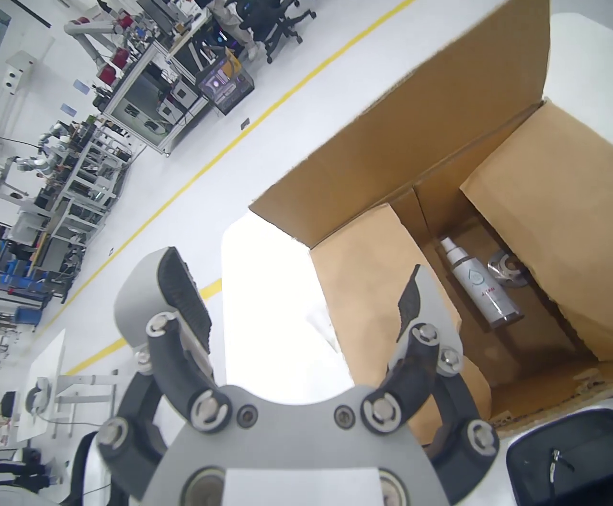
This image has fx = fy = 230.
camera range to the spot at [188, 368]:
0.07 meters
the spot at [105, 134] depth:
4.45 meters
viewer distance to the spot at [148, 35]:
2.48 meters
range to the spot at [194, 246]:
2.01 meters
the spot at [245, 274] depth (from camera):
0.61 meters
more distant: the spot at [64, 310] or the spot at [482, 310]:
the spot at [64, 310]
